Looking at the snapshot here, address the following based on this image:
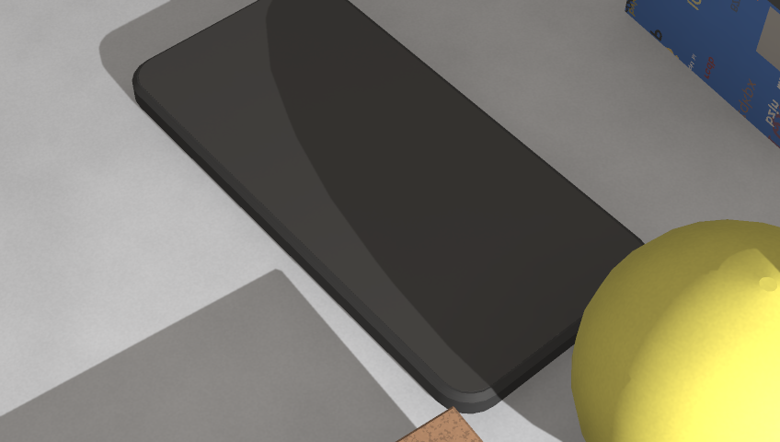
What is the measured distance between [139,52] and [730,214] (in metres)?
0.17

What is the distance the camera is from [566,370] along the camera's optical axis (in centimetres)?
31.8

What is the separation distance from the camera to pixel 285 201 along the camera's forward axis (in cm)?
33.9

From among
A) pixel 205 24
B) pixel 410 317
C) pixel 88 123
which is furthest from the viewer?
pixel 205 24

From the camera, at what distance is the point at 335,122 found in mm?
357

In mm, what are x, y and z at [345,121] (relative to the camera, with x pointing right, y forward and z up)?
(-12, 357, 27)

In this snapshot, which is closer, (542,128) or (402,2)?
(542,128)

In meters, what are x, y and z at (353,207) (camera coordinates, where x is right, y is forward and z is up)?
(-0.009, 0.338, 0.003)

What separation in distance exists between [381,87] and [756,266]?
5.50 inches

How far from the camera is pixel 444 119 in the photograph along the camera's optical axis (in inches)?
14.09

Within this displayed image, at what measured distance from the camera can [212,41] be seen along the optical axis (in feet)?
1.23

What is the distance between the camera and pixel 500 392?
0.31 meters

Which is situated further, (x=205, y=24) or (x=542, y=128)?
(x=205, y=24)

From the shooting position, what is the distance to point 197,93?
1.190ft

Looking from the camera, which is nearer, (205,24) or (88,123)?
(88,123)

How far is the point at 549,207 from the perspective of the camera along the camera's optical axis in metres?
0.34

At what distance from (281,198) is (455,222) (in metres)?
0.04

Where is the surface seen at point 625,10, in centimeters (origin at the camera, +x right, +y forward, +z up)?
(7.1, 39.6, 6.3)

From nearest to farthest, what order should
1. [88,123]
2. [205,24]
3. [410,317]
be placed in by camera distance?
[410,317] → [88,123] → [205,24]

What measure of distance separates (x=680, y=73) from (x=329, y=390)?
0.15 m

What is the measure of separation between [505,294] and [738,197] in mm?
76

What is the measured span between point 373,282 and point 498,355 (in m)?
0.04

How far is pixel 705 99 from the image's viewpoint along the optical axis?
0.38m
